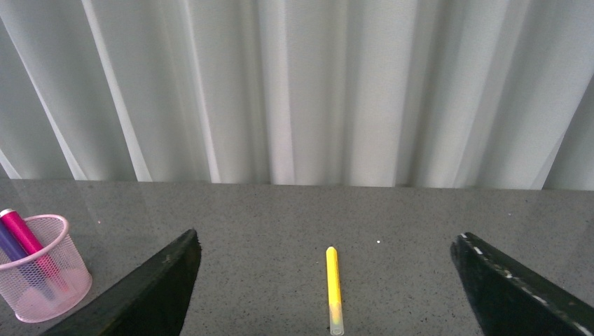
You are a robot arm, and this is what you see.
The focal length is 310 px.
1. Should the end effector go left or right so it's aligned with the pink pen?
A: right B: left
B
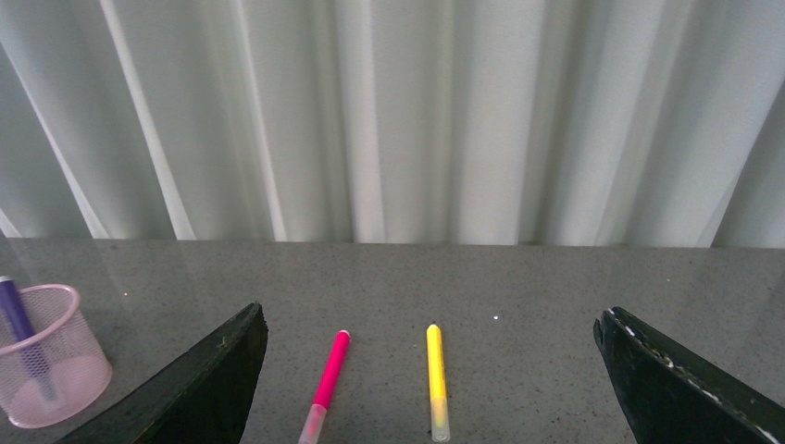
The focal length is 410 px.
2. Should the end effector go left or right so it's aligned with the pink pen?
A: right B: left
B
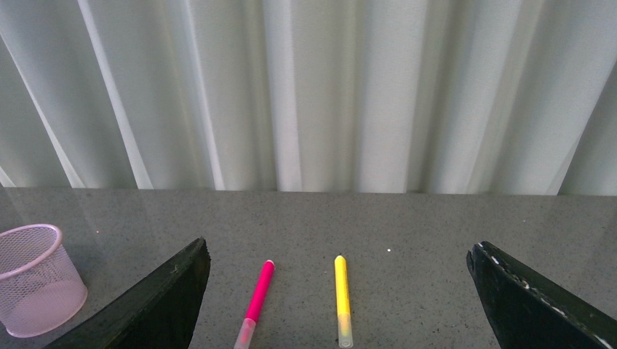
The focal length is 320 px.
3. Should the end effector go left or right so it's aligned with the pink pen?
A: right B: left
B
